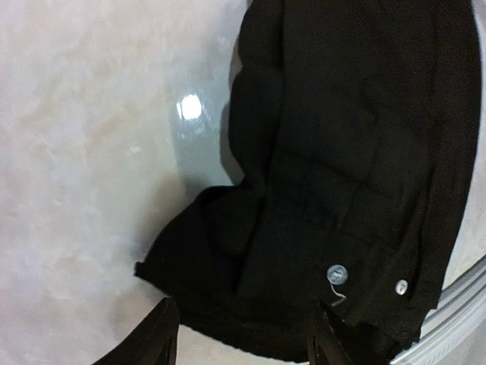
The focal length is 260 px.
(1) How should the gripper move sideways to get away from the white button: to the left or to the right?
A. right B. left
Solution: B. left
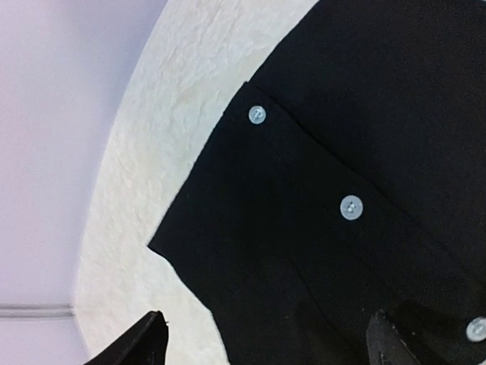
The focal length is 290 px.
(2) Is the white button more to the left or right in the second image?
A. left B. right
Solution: B. right
